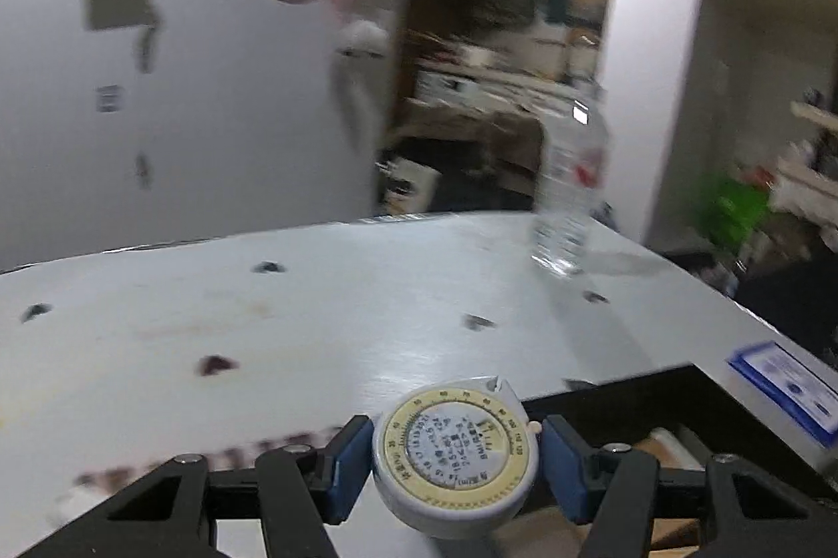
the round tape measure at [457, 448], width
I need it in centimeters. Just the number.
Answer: 4.4
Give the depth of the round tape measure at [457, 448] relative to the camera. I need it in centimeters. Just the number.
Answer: 13.0
